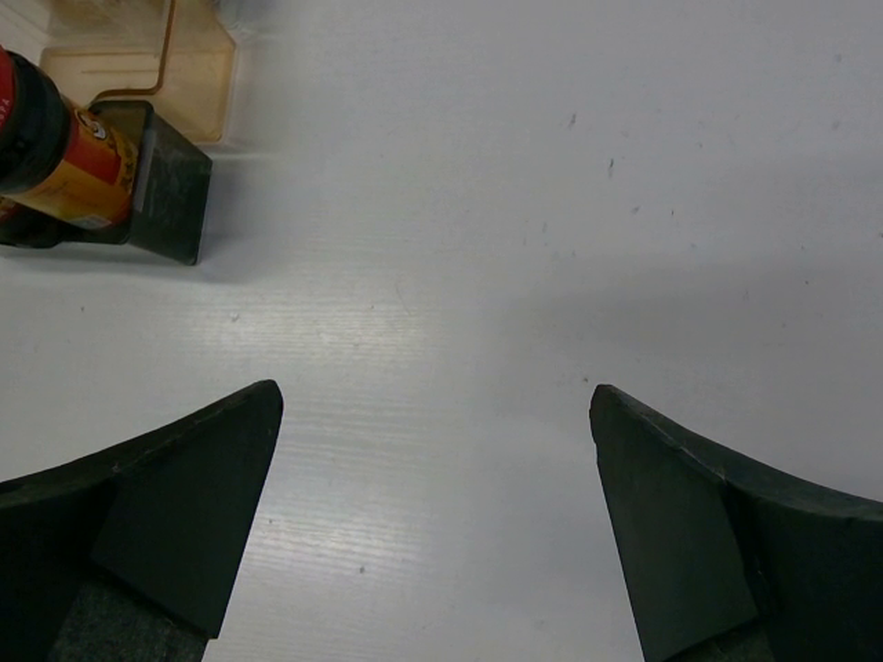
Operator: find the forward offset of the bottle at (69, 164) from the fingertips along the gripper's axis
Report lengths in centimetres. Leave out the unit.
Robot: 13.5
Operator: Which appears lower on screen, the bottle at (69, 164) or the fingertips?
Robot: the fingertips
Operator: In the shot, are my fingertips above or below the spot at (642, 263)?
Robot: below
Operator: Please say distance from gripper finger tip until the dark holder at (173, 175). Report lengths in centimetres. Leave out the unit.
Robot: 24.7
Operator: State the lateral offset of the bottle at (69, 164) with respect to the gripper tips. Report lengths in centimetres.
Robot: left: 17.4
